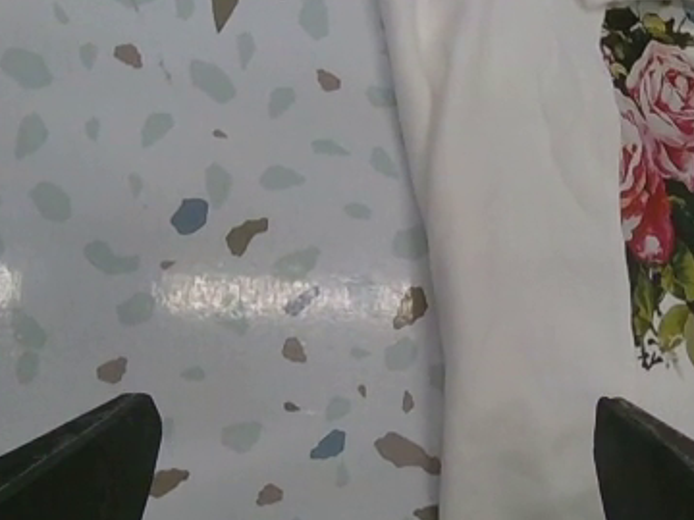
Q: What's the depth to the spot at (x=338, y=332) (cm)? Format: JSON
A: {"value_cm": 30.2}
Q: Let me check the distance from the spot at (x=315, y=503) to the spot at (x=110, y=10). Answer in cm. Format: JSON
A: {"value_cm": 20.4}
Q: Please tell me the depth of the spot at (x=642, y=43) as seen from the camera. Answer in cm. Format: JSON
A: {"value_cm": 37.0}
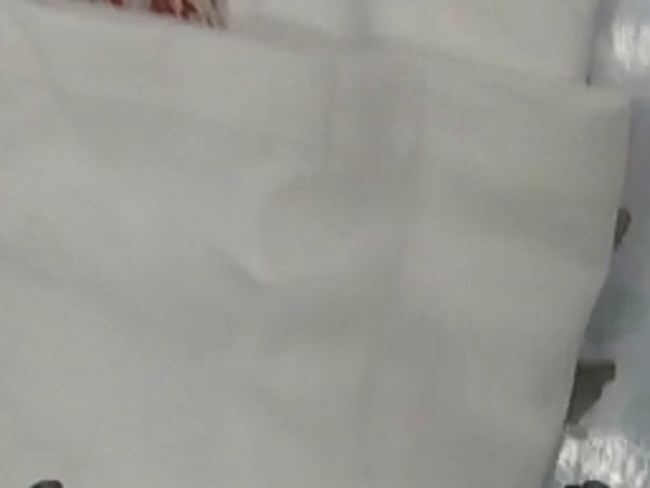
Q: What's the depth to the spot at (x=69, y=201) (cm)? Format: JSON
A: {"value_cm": 26.8}
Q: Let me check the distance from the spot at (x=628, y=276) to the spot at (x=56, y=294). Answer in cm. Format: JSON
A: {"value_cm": 15.0}
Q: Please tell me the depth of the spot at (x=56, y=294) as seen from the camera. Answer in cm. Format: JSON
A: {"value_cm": 27.4}
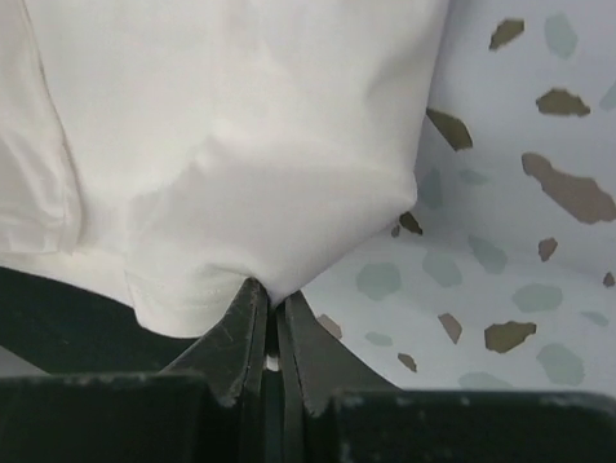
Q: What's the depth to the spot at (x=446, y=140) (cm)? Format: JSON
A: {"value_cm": 16.3}
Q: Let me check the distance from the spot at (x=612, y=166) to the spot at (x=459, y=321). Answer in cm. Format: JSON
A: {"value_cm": 7.6}
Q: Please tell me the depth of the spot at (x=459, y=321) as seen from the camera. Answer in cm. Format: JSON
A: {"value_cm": 19.3}
